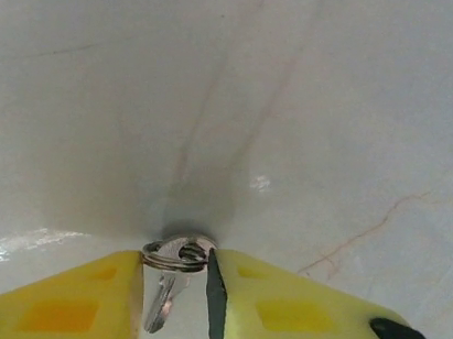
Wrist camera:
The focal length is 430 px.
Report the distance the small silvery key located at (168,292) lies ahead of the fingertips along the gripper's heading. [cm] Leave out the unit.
0.6
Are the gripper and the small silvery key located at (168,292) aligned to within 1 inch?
yes
